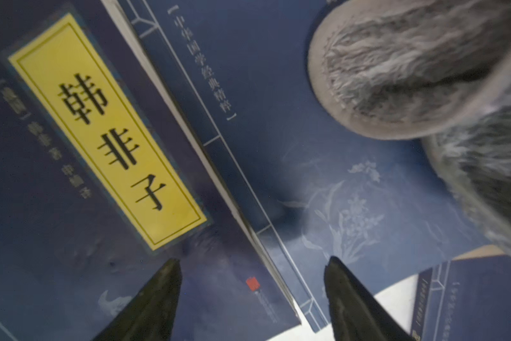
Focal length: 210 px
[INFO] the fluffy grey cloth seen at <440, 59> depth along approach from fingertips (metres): 0.02
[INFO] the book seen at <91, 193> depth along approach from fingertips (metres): 0.02
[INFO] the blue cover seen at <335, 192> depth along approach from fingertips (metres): 0.03
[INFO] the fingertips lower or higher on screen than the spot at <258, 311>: higher
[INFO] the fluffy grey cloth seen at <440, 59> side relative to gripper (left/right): right
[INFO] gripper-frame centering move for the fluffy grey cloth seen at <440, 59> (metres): 0.07 to the right, 0.08 up
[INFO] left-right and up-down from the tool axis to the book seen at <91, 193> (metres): 0.08 to the left, 0.02 up
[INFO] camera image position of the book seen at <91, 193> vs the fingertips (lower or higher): higher
